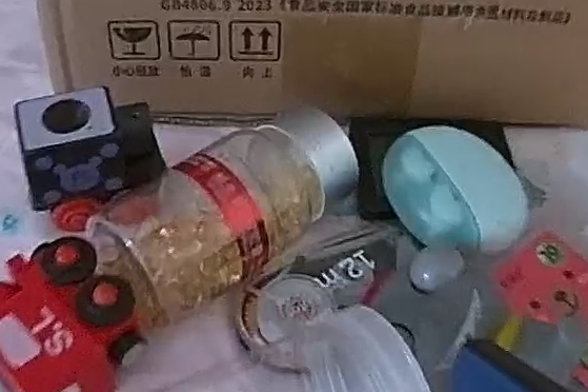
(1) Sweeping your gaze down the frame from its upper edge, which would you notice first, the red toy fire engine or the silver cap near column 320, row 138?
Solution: the silver cap
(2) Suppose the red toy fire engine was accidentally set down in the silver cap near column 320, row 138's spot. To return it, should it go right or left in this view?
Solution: left
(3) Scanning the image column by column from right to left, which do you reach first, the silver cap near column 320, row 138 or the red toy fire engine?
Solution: the silver cap
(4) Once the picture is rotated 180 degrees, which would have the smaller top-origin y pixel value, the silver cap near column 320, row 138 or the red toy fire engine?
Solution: the red toy fire engine
